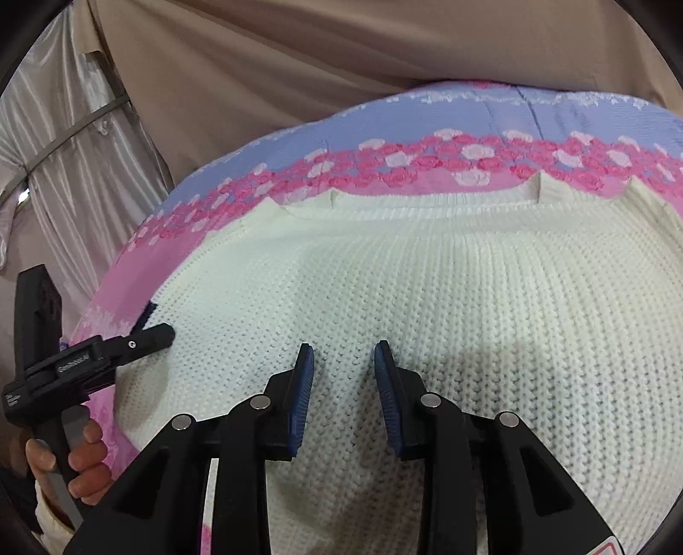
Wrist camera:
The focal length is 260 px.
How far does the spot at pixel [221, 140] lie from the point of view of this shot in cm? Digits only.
61.2
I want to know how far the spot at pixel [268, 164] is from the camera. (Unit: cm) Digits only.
40.4
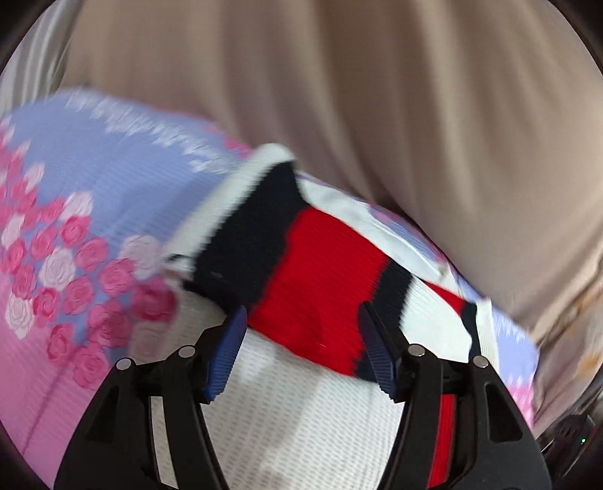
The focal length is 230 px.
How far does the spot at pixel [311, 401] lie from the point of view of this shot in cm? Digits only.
13.1
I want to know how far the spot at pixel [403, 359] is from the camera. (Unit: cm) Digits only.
7.2
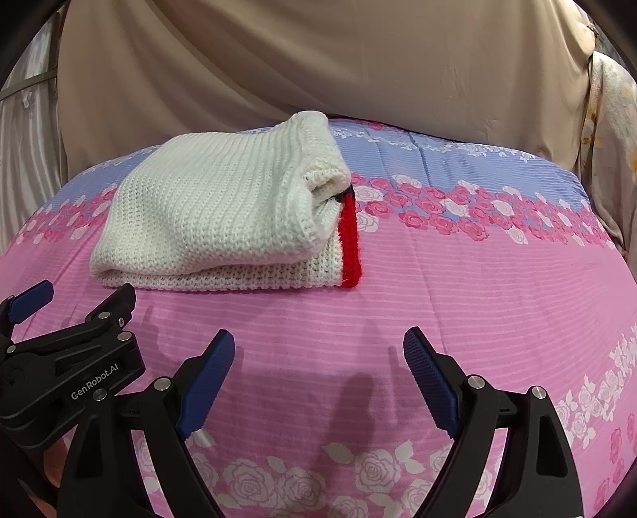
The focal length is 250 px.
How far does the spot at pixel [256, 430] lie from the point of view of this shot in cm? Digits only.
10.4
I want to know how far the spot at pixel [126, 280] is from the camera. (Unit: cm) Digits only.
16.4
